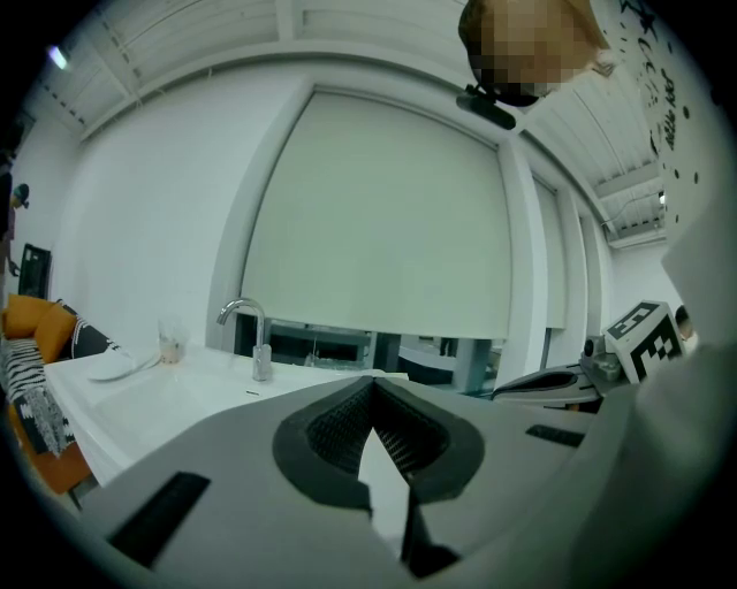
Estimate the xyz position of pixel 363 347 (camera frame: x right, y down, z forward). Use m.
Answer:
(-0.043, 0.449, 1.352)

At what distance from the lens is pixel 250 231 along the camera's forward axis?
2.349 ft

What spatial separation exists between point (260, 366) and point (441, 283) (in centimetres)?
86.5

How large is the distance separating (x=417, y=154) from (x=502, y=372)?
4.949 feet

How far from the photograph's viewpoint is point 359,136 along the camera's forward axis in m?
0.843

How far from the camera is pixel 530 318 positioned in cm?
81.9

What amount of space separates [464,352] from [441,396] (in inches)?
60.53

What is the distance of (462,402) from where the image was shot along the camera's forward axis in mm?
63

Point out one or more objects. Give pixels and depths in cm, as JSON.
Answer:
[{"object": "chrome faucet", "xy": [261, 364], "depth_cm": 44.1}]

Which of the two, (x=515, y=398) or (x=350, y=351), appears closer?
(x=515, y=398)

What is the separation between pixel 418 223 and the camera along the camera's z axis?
870 mm

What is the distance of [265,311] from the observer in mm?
716

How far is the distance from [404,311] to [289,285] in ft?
1.804

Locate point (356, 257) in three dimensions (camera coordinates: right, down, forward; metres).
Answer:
(-0.057, -0.164, 0.801)

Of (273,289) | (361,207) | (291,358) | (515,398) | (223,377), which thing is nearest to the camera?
(515,398)

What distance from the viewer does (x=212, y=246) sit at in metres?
0.520

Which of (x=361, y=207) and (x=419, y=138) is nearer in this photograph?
(x=361, y=207)

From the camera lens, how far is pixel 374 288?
0.809m
